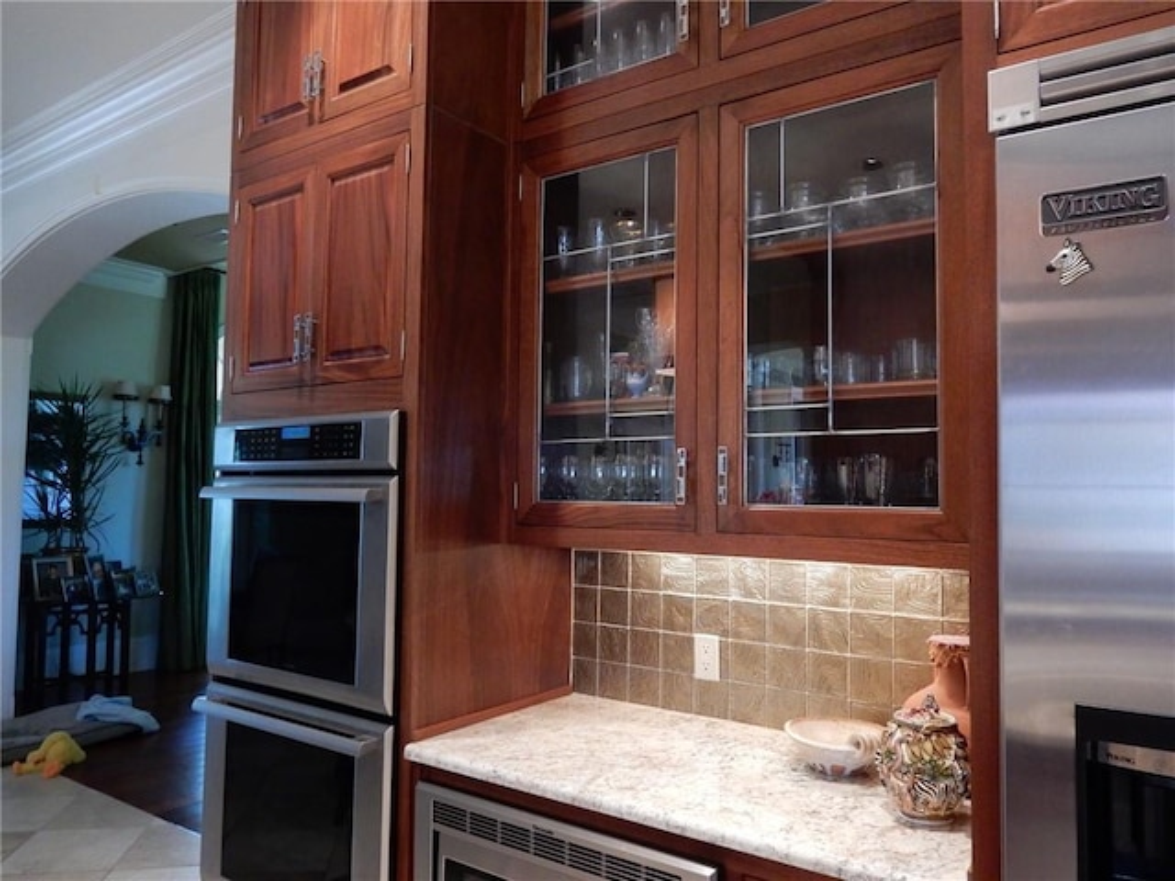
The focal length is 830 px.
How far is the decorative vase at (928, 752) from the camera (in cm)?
136.8
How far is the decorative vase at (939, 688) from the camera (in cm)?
155.4
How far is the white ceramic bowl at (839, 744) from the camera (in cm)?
161.7
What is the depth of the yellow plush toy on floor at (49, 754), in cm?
399.4
